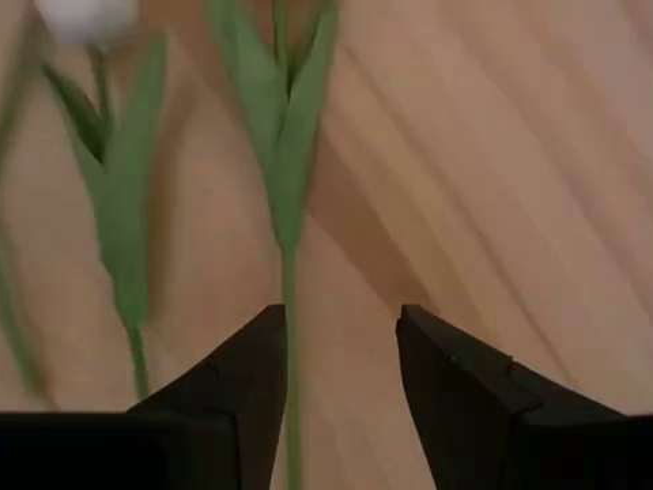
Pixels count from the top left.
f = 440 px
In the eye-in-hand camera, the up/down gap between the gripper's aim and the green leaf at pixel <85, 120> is 1.7 in up.
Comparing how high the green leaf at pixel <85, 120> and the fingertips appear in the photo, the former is higher.
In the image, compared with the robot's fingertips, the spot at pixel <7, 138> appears higher.
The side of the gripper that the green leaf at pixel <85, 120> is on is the left.
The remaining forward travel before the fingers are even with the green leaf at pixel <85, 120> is 2.7 in.
